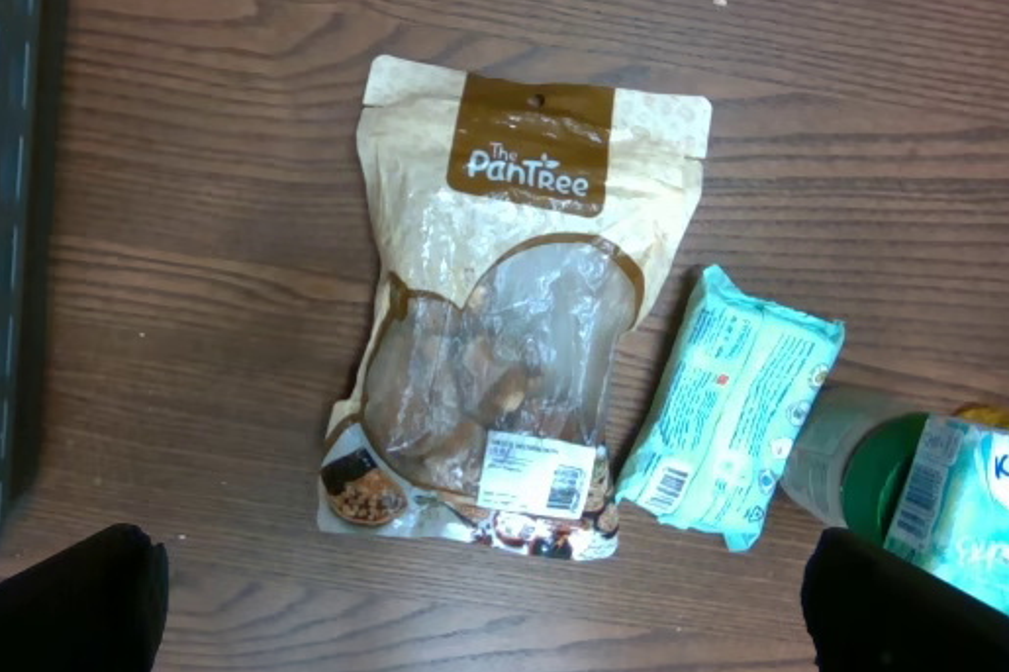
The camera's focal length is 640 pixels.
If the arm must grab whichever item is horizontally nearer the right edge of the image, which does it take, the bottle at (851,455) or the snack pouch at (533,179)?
the bottle

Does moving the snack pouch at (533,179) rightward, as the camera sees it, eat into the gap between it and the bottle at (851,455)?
yes

